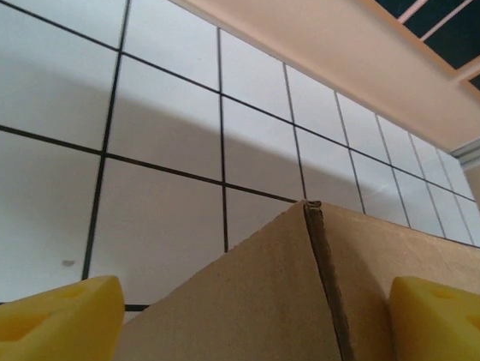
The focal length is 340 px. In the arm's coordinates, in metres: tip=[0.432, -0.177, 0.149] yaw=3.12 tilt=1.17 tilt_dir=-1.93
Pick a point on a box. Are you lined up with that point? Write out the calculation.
Box: pixel (235, 305)
Spot straight below the gripper: (99, 343)
Offset right in the picture: about 0.007 m
Offset up in the picture: about 0.001 m
Picture right, in the arm's axes = (cos(yaw), sin(yaw)) = (cos(3.12), sin(3.12)) = (-1.000, 0.022)
Picture up, in the arm's axes = (-sin(yaw), cos(yaw)) = (-0.022, -1.000)
Move = offset right * picture right + offset up * picture up = 0.007 * (-1.000, 0.022) + 0.001 * (-0.022, -1.000) = (-0.007, -0.001) m
Goal = tip + move = (0.432, -0.177) + (-0.007, -0.001) = (0.425, -0.178) m
Length of the move = sqrt((-0.007)^2 + (-0.001)^2) = 0.007 m
Lined up (within 0.02 m)? 0.007 < 0.02, so yes
